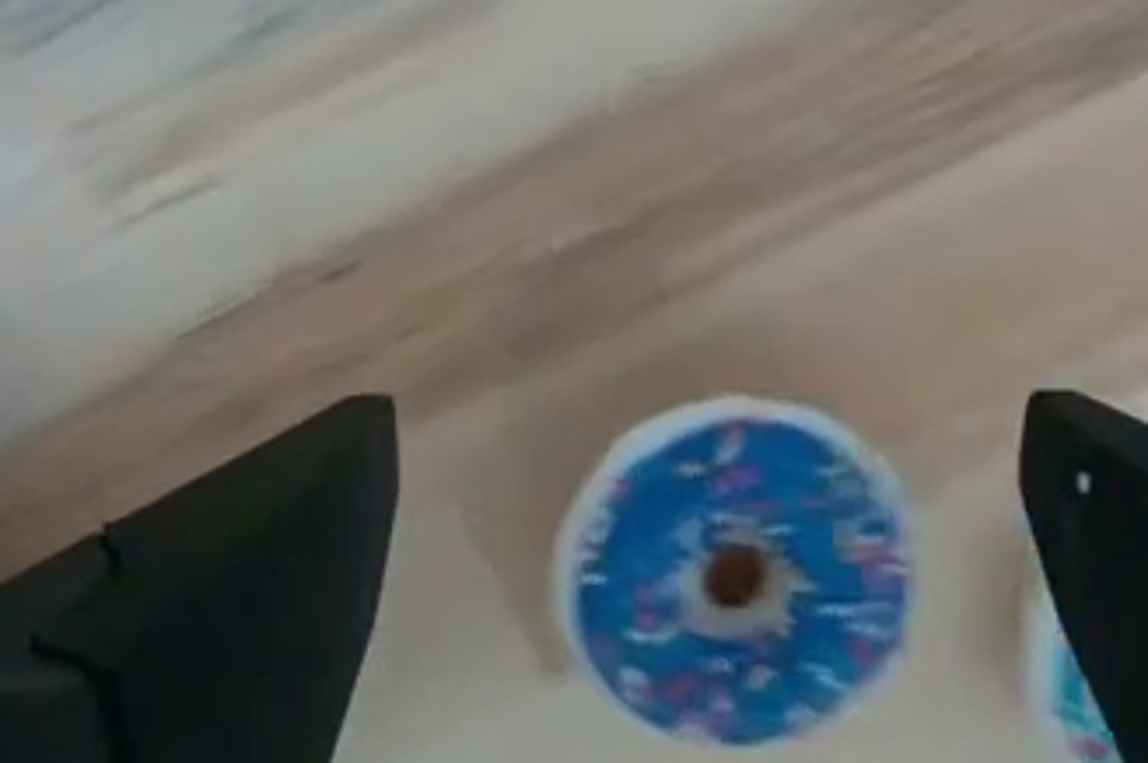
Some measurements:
Query: Measure the width of the blue mini donut at pixel (743, 481) from the image.
Result: Maybe 4.7 cm.
Query: depth of the blue mini donut at pixel (743, 481)
Result: Looks like 15.3 cm.
